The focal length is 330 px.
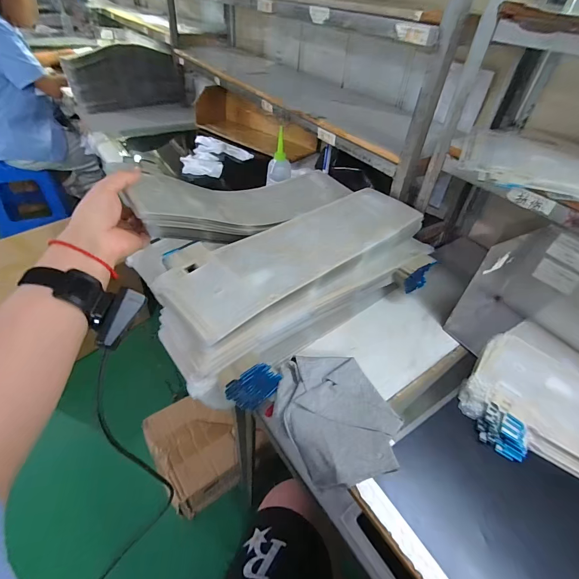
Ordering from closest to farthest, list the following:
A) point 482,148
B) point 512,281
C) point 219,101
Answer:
point 482,148 → point 512,281 → point 219,101

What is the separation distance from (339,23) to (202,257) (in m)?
0.516

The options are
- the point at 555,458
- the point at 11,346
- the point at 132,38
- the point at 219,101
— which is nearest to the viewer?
the point at 11,346

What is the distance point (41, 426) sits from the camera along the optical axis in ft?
1.016

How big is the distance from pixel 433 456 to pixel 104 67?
64.18 inches

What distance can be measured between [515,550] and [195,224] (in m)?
0.539

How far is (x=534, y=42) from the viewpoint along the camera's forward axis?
40.8cm

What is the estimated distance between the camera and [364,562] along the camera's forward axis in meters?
0.480

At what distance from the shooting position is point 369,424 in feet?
1.390

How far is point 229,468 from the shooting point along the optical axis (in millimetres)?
1018

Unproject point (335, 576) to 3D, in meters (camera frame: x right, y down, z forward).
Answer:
(0.102, 0.637, 0.728)

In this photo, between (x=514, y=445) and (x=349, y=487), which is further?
(x=514, y=445)

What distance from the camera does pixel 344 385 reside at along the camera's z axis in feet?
1.508

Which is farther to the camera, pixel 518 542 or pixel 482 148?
pixel 482 148

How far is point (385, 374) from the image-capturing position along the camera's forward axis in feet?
1.647

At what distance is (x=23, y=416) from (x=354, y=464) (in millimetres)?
342

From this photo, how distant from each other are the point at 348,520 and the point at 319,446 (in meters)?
0.202

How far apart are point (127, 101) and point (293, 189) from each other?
3.818ft

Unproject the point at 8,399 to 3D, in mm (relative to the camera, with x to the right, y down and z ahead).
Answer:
(-239, 94, 279)

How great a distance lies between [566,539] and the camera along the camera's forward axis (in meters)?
0.362

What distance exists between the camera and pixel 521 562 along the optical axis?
34.2 centimetres

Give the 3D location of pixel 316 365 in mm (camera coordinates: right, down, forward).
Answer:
(39, 108, 467)

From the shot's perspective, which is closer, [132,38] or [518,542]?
[518,542]
